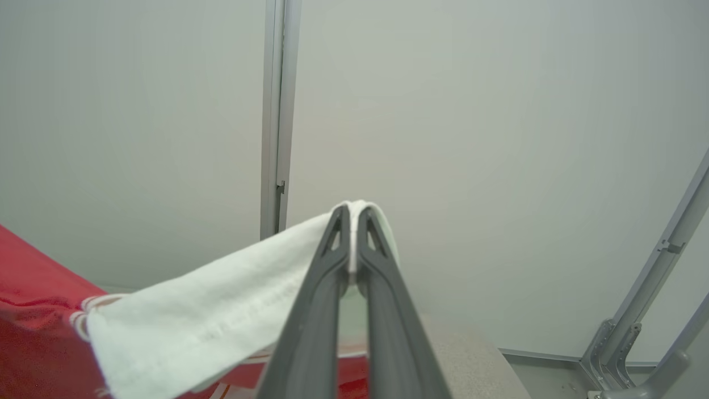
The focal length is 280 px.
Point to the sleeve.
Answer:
[211, 321]

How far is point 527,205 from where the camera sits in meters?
0.697

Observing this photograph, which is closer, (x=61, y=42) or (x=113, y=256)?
(x=61, y=42)

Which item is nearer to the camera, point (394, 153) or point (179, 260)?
point (394, 153)

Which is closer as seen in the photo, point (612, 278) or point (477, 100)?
point (477, 100)

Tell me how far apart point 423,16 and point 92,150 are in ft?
2.694

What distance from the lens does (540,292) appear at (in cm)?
78.7

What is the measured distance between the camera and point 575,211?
2.300 ft

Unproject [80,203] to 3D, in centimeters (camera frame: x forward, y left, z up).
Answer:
(69.8, 70.9, -1.0)

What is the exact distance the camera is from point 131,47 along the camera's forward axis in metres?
0.578

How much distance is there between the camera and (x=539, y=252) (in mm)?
742

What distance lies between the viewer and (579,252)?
741mm

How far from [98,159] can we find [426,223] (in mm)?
825

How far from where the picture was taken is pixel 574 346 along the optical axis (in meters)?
0.858

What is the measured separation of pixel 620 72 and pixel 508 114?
263mm

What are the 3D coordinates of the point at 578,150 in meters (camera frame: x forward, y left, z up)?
(0.648, -0.539, 0.119)

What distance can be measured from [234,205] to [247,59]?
343mm

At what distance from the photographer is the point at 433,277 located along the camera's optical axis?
0.774m
